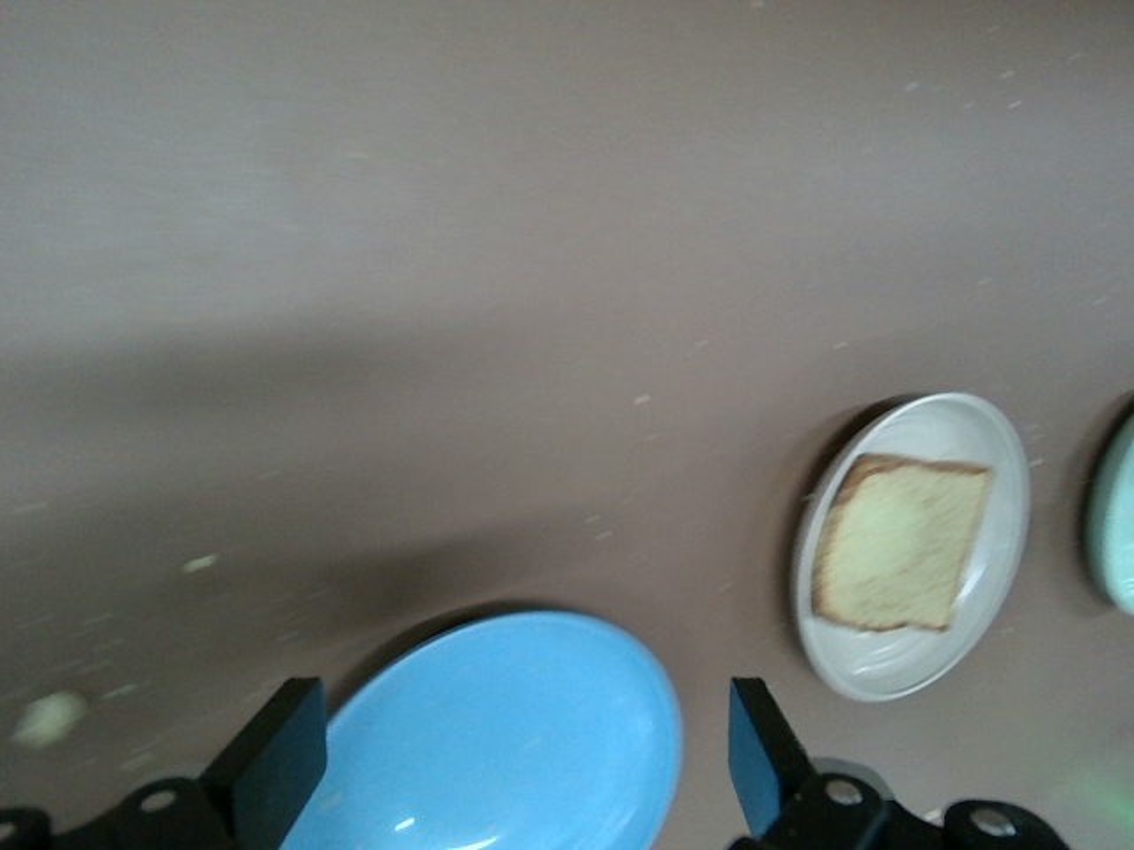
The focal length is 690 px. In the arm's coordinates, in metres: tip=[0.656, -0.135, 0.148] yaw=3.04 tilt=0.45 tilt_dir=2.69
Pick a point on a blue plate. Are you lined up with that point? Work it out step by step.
Blue plate: at (504, 737)
Going straight down, the gripper lands at: (401, 500)
Error right in the image ≈ 0.039 m
Error up in the image ≈ -0.130 m
Image right, in the arm's axes = (cos(yaw), sin(yaw)) = (cos(3.04), sin(3.04)) = (-0.995, 0.101)
Image up, in the arm's axes = (-sin(yaw), cos(yaw)) = (-0.101, -0.995)
Move = error right × image right + error up × image up = 0.039 × (-0.995, 0.101) + (-0.130) × (-0.101, -0.995) = (-0.026, 0.133) m
New position = tip + move = (0.656, -0.135) + (-0.026, 0.133) = (0.630, -0.002) m
Length of the move = √((-0.026)² + 0.133²) = 0.136 m
Lined up (within 0.02 m)? 0.136 ≥ 0.02, so no
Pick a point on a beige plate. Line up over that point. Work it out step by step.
Beige plate: at (993, 479)
Going straight down, the gripper lands at: (401, 500)
Error right in the image ≈ 0.392 m
Error up in the image ≈ -0.046 m (measured in the arm's xy plane; from this camera angle, the point appears above the landing spot)
Image right, in the arm's axes = (cos(yaw), sin(yaw)) = (cos(3.04), sin(3.04)) = (-0.995, 0.101)
Image up, in the arm's axes = (-sin(yaw), cos(yaw)) = (-0.101, -0.995)
Move = error right × image right + error up × image up = 0.392 × (-0.995, 0.101) + (-0.046) × (-0.101, -0.995) = (-0.385, 0.085) m
New position = tip + move = (0.656, -0.135) + (-0.385, 0.085) = (0.271, -0.050) m
Length of the move = √((-0.385)² + 0.085²) = 0.394 m
Already lined up (within 0.02 m)? 0.394 ≥ 0.02, so no
